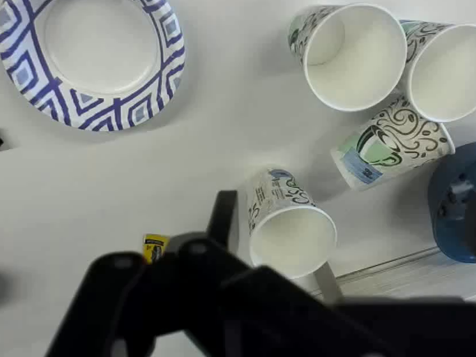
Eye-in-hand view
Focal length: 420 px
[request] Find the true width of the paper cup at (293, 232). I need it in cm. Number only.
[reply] 8.0
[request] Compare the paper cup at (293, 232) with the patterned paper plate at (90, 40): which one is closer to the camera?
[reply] patterned paper plate
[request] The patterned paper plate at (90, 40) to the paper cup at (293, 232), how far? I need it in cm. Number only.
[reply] 28.8
